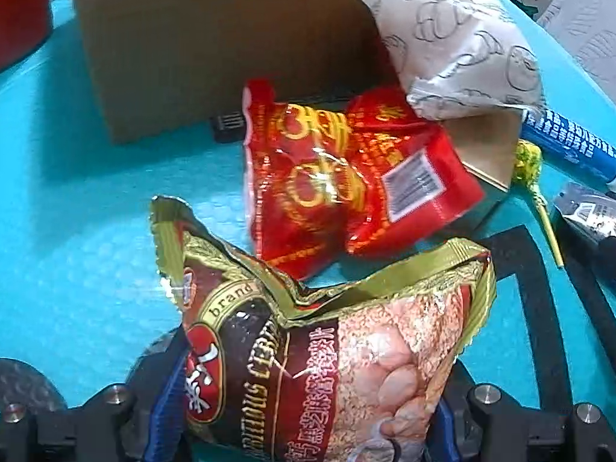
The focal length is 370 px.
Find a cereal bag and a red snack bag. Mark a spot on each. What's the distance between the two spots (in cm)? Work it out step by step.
Cereal bag: pixel (323, 359), depth ≈ 7.1 cm
Red snack bag: pixel (347, 184), depth ≈ 13.5 cm
Difference across the image ≈ 4.4 cm
Depth difference = 13.5 - 7.1 = 6.4 cm
Straight-line distance = sqrt(difference across the image^2 + depth difference^2) = sqrt(4.4^2 + 6.4^2) = 7.8 cm
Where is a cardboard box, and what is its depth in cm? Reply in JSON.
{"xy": [232, 51], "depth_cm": 15.8}
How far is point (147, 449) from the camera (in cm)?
6.2
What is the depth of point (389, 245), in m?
0.13
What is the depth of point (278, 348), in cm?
7.4
